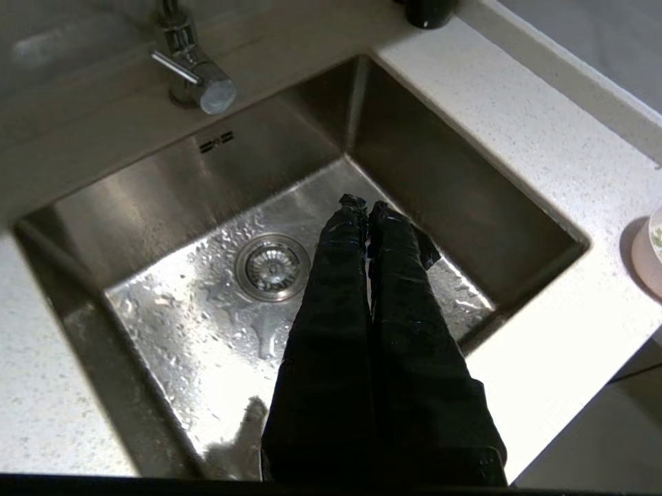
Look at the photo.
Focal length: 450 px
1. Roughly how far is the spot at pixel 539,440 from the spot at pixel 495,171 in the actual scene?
About 30.5 cm.
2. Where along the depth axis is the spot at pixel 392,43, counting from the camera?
63.7 cm.
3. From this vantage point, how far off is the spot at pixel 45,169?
The camera is 49.4 cm from the spot at pixel 45,169.
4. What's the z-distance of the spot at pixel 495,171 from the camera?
The depth is 55.1 cm.
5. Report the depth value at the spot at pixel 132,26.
Its depth is about 50.2 cm.
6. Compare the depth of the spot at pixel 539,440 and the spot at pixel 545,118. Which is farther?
Probably the spot at pixel 545,118.
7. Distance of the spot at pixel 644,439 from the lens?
Roughly 60.6 cm.
